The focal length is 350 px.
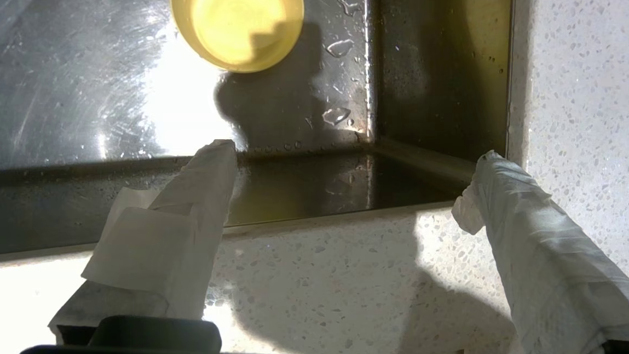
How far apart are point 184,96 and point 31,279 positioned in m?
0.25

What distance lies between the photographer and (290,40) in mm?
370

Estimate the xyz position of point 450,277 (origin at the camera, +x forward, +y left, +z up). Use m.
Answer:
(0.220, -0.086, -0.064)

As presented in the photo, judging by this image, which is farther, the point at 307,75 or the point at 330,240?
the point at 307,75

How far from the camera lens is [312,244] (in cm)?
19.7

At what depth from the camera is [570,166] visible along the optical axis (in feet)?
0.74

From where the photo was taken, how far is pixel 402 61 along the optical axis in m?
0.35

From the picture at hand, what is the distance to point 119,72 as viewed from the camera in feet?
1.18

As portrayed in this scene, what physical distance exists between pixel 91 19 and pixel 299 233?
0.32 m

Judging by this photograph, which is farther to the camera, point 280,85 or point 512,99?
point 280,85

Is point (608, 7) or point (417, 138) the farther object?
point (417, 138)

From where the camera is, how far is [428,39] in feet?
1.00

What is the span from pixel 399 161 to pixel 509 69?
13.4cm

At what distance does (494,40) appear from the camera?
0.752 feet

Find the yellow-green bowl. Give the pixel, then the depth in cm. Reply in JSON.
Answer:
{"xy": [236, 22], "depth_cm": 36.7}

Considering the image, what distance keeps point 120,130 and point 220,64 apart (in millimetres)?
125

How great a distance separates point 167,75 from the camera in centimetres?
37.0

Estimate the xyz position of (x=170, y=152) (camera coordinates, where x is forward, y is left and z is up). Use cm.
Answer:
(37.8, 15.3, 2.6)
